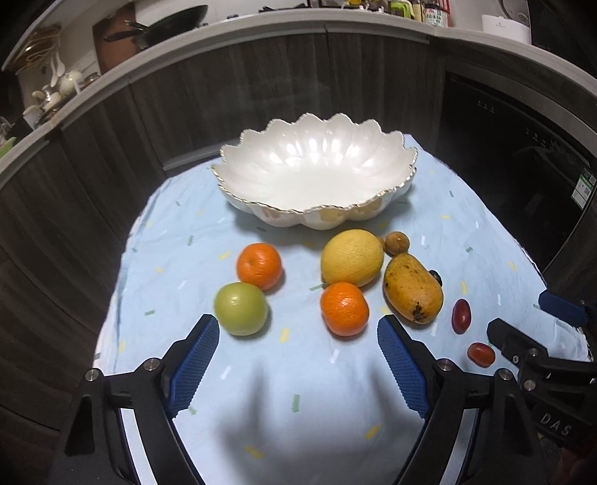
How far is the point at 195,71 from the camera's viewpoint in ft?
1.565

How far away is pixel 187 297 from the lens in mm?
230

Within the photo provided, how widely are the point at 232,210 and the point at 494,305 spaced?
0.355 m

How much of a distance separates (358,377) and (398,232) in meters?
0.151

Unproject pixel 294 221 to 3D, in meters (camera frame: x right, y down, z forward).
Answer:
(-0.004, -0.022, 0.236)

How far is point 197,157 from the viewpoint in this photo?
67.1cm

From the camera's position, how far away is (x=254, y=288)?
0.631 ft

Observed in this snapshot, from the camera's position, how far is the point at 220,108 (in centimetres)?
57.9

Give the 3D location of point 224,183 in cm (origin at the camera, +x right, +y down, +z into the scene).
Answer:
(-9.3, -7.5, 27.9)

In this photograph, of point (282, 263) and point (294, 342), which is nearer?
point (294, 342)

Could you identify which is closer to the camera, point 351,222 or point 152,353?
point 152,353

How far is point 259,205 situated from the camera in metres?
0.217

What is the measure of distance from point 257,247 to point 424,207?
0.746 feet

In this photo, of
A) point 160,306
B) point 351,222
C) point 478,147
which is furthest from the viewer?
point 478,147

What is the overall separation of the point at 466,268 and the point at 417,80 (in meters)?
0.703

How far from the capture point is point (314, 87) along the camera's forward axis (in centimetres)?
57.8

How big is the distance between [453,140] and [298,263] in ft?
2.414

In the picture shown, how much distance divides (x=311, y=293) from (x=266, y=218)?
8.7 centimetres

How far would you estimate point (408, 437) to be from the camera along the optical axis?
116 millimetres

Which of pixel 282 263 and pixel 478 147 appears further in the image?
pixel 478 147

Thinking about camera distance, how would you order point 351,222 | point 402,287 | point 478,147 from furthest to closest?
point 478,147 > point 351,222 > point 402,287

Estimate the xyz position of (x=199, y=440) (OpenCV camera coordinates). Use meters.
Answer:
(-0.082, 0.161, 0.127)

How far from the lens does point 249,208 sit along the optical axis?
24.9 cm
